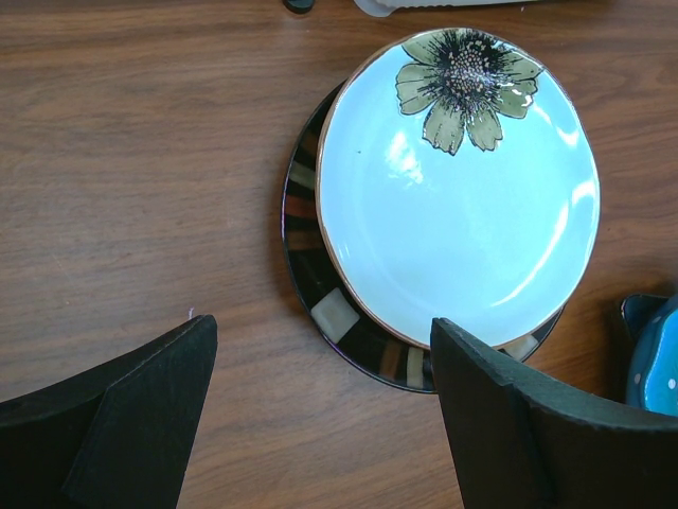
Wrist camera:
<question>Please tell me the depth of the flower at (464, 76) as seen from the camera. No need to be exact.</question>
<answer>~0.26 m</answer>
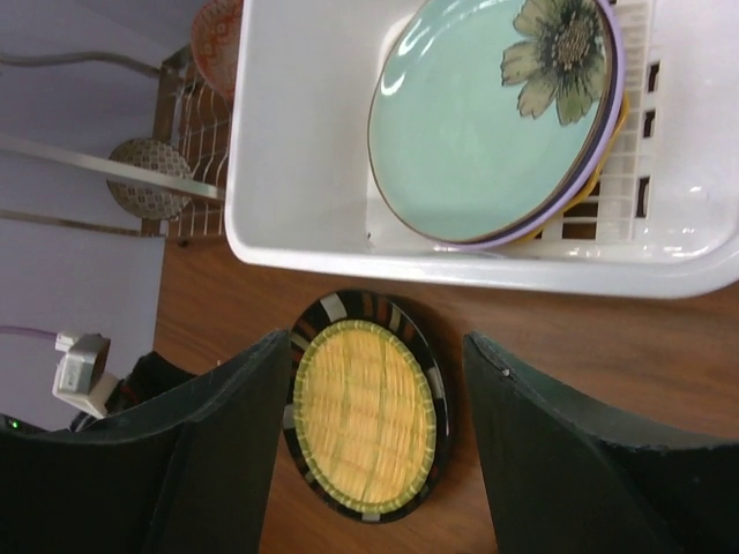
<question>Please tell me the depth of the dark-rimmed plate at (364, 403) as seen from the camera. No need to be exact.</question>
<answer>~0.44 m</answer>
